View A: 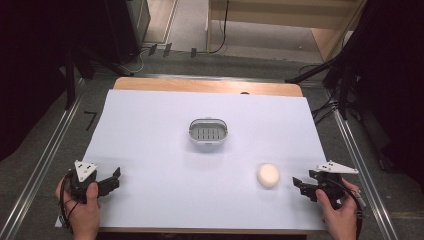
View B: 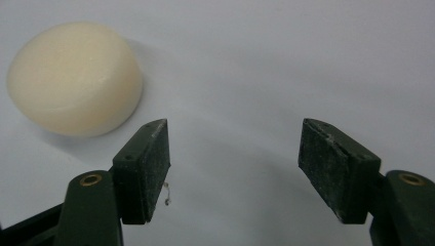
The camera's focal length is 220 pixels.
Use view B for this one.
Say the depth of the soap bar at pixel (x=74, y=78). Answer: roughly 11.1 centimeters
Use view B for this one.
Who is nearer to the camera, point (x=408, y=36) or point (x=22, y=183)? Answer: point (x=22, y=183)
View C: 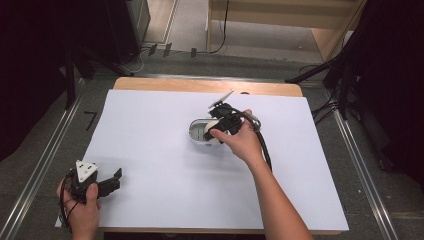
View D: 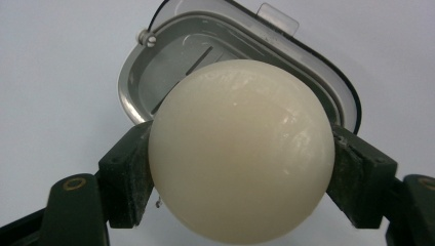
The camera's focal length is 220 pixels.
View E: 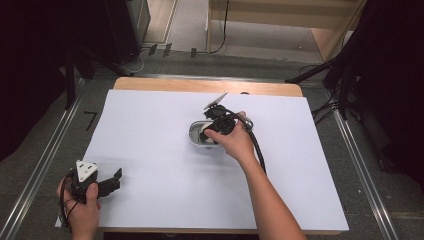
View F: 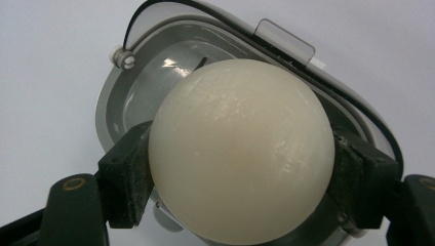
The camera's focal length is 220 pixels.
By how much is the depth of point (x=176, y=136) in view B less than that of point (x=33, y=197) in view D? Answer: 5.7 centimeters
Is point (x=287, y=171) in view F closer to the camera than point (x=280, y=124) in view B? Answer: yes
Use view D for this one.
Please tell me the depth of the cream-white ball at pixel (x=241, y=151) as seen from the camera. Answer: roughly 7.1 centimeters
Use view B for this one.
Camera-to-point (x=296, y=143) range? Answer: roughly 12.2 centimeters
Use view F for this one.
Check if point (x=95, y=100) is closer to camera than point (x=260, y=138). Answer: no
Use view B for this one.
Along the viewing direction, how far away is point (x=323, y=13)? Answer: roughly 15.9 centimeters
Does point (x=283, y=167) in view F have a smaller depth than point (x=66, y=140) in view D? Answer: yes
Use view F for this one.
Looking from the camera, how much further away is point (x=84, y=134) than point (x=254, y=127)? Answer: roughly 9.1 centimeters
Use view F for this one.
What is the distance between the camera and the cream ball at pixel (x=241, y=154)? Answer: roughly 7.1 centimeters
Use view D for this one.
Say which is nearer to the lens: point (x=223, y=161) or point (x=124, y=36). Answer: point (x=223, y=161)
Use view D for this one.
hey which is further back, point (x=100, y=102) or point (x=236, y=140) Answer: point (x=100, y=102)
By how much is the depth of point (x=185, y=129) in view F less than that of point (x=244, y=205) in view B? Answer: 3.6 centimeters
